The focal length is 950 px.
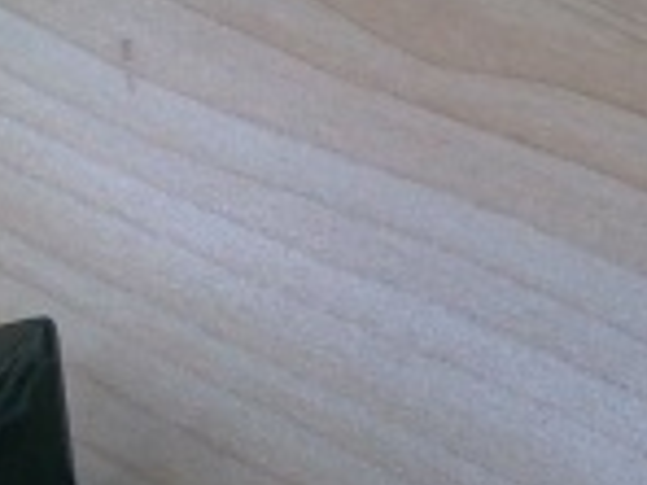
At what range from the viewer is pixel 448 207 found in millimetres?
118

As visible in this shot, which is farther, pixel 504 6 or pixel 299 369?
pixel 504 6

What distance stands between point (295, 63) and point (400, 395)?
5.0 cm

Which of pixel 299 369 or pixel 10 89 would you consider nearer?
pixel 299 369

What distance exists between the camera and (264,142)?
0.12 m

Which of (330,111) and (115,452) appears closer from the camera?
(115,452)

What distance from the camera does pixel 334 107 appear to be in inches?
4.99

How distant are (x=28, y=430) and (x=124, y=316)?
0.04m

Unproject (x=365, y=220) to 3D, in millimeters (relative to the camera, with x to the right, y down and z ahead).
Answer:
(5, -3, 118)

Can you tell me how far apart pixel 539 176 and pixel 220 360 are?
4.6cm

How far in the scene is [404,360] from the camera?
0.354 ft

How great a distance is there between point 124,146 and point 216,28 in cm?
2.2

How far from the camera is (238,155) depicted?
0.12 metres

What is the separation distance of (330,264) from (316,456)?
0.02 m

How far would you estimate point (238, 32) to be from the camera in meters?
0.13

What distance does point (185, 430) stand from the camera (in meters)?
0.11

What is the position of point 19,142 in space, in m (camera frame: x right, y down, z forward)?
(-0.039, -0.013, 0.127)

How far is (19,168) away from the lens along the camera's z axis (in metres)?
0.12

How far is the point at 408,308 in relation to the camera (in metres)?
0.11

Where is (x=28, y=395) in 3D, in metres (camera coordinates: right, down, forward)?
(-0.023, 0.012, 0.077)

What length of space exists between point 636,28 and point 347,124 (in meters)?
0.04
